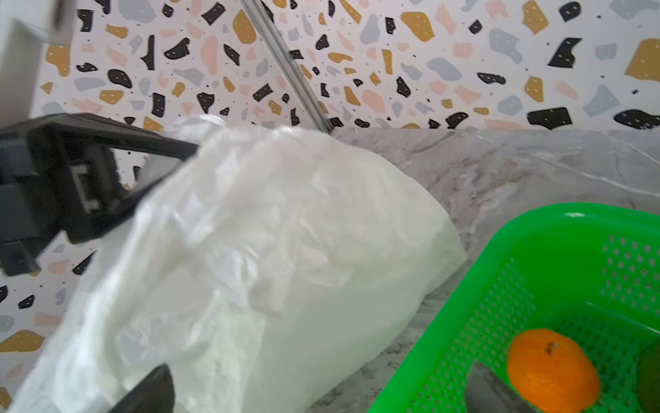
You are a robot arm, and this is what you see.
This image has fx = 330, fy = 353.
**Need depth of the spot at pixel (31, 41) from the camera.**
Approximately 16.6 centimetres.

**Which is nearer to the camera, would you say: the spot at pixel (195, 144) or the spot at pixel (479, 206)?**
The spot at pixel (195, 144).

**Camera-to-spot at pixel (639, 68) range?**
Approximately 39.2 centimetres.

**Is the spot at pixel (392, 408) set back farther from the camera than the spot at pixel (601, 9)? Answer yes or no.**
No.

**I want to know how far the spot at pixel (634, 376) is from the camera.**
Approximately 27.1 centimetres.

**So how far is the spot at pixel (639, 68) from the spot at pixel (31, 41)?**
Approximately 57.7 centimetres.

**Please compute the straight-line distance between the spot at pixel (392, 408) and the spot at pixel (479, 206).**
Approximately 29.8 centimetres.

